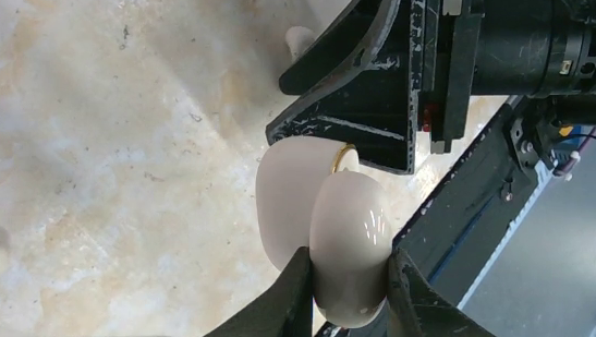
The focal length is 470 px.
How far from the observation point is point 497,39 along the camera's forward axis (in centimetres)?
19.5

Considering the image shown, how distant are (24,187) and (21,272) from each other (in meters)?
0.040

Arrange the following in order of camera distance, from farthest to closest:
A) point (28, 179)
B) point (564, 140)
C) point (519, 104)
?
point (564, 140) → point (519, 104) → point (28, 179)

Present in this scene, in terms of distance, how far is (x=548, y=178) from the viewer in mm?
510

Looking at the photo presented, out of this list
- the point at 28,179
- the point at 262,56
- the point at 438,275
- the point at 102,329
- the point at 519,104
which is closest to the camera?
the point at 28,179

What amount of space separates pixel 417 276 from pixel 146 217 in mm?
180

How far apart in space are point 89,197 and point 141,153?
0.033m

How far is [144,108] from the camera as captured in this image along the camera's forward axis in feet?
0.820

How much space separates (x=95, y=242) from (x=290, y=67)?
0.483ft

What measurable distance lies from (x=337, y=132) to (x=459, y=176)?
21.0 cm

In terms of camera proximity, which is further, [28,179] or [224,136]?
[224,136]

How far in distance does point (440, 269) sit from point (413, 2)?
29.7cm

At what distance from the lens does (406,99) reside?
0.222m

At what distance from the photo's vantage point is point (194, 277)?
0.279 meters

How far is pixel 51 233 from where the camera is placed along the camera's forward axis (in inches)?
9.17

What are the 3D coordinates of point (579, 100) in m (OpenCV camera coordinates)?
(0.284, -0.069, 0.449)

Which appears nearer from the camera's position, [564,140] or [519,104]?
[519,104]

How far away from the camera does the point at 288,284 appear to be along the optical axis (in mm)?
111

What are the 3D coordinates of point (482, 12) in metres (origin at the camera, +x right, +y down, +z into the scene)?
(0.069, -0.059, 0.174)

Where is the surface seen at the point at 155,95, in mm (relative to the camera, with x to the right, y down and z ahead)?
(-71, -37, 252)

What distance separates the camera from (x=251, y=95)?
28.3 centimetres

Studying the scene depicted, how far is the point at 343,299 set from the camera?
5.00 inches

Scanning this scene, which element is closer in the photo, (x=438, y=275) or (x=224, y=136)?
(x=224, y=136)
